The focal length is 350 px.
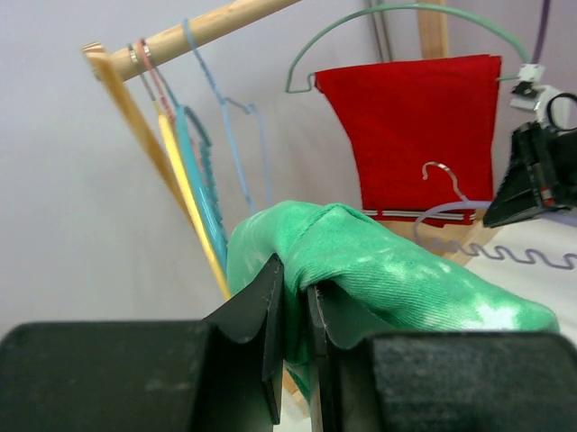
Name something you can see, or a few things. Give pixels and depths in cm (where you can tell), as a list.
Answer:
- wooden rail (207, 27): 39.5 cm
- hangers (194, 171)
- teal hanger (326, 34)

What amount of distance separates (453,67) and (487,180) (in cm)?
18.8

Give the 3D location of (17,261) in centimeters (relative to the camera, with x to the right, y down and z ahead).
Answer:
(-44.3, 7.2, 56.0)

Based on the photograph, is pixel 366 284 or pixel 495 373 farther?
pixel 366 284

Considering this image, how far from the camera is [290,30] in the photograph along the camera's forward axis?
28.20 inches

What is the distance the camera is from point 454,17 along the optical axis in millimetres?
699

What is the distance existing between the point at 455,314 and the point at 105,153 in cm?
62.7

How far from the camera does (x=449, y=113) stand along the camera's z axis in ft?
1.807

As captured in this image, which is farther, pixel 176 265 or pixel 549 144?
pixel 176 265

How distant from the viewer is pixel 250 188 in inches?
30.21

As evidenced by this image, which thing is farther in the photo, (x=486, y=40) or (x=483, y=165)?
(x=486, y=40)

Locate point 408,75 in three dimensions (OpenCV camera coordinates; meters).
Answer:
(0.184, -0.225, 0.556)

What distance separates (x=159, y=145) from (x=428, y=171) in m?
0.448

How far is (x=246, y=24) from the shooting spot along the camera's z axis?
0.424 metres

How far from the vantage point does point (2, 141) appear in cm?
50.9

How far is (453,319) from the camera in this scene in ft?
0.319

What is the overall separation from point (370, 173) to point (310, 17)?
35.6 centimetres

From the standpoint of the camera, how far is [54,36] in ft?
1.679
